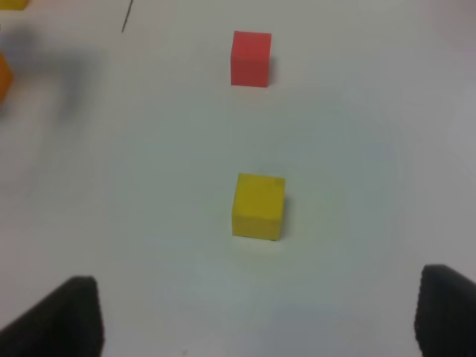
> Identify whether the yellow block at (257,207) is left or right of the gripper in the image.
Right for the yellow block at (257,207).
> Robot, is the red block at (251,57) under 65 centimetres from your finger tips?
yes
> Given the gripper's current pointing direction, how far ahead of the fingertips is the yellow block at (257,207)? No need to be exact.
Around 9 inches forward.
